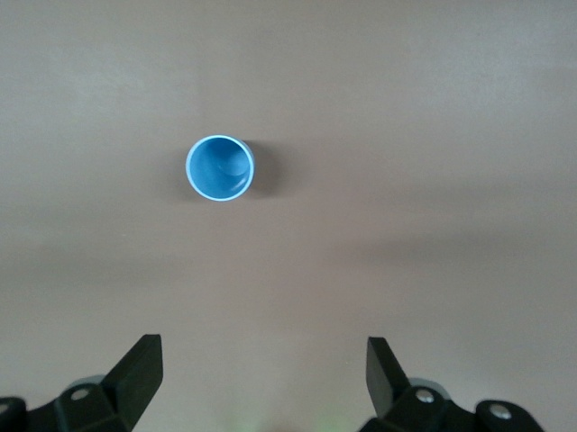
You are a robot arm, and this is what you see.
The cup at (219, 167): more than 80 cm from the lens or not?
No

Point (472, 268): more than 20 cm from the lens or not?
Yes

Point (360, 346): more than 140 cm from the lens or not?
No

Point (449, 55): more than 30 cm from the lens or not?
Yes

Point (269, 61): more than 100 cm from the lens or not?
No

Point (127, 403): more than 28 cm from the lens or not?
No

